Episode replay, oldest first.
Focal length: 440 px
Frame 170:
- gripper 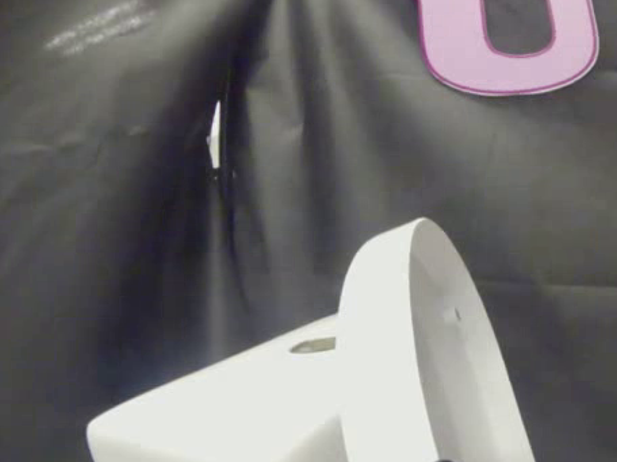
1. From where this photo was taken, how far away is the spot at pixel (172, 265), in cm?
58.7 centimetres, roughly.
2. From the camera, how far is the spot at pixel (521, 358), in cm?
Somewhere near 57.5 centimetres.
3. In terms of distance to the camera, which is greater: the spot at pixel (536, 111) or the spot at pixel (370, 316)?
The spot at pixel (536, 111), I'd say.
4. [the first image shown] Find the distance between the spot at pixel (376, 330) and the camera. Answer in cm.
16.6 centimetres from the camera.
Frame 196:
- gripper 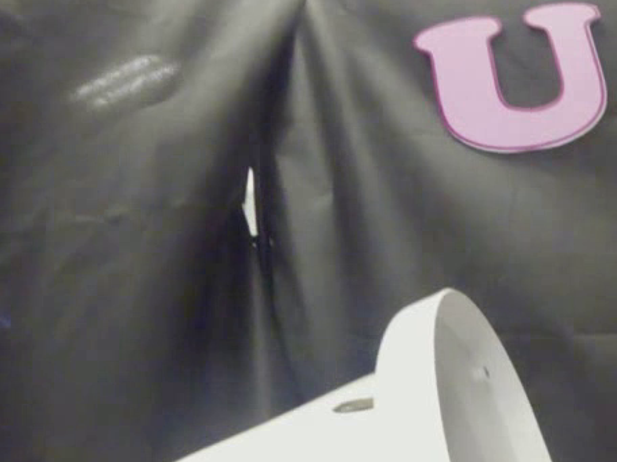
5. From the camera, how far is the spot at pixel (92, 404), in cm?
It's 48.2 centimetres away.
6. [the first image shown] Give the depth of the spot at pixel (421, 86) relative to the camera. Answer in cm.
Around 66.8 centimetres.
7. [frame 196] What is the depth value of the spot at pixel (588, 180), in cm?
It's roughly 56.6 centimetres from the lens.
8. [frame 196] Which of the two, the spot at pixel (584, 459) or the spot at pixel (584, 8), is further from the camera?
The spot at pixel (584, 8) is further.
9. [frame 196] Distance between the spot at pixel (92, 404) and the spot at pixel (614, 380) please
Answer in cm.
Best guess: 73.1 centimetres.
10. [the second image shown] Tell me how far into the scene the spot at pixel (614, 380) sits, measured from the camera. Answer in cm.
Depth: 49.3 centimetres.
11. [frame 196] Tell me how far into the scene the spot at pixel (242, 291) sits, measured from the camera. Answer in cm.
It's about 65.7 centimetres away.
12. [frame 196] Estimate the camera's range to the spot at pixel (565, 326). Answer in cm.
Its depth is about 55.0 centimetres.
